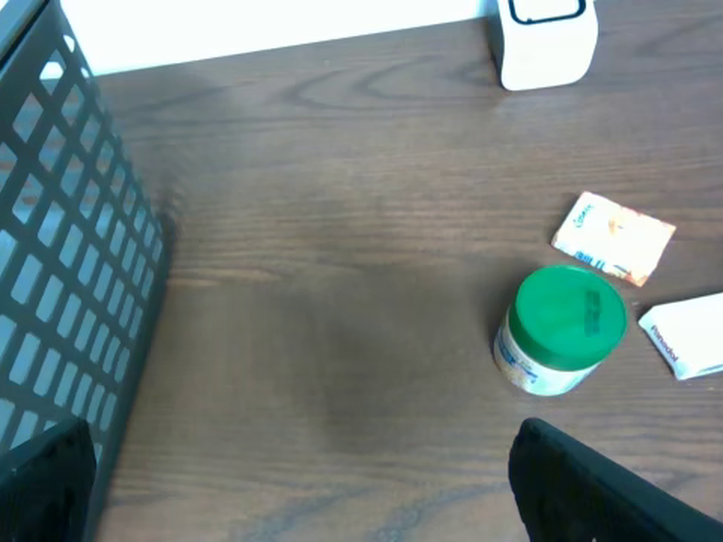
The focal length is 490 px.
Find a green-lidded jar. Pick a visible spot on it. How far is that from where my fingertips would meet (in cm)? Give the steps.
Where the fingertips would meet: at (295, 444), depth ≈ 9.5 cm
Green-lidded jar: at (561, 331), depth ≈ 30.5 cm
Ahead = object depth − fingertip depth = 30.5 − 9.5 = 21.0 cm
Right of the fingertips ≈ 16.4 cm
Down from the fingertips ≈ 0.4 cm
Distance = √(ahead² + right² + down²) = √(21.0² + 16.4² + 0.4²) = 26.6 cm
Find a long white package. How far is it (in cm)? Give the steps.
Location: (711, 331)
Edge pixels: (706, 297), (720, 370)
Apparent span = √((720 − 706)² + (370 − 297)²) = 74 px
Physical span ≈ 5.3 cm
Distance = focal length × physical span ÷ apparent span = 490 × 5.3 ÷ 74 = 35.1 cm
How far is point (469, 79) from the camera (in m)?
0.542
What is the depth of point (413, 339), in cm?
40.4
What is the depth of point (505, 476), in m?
0.343
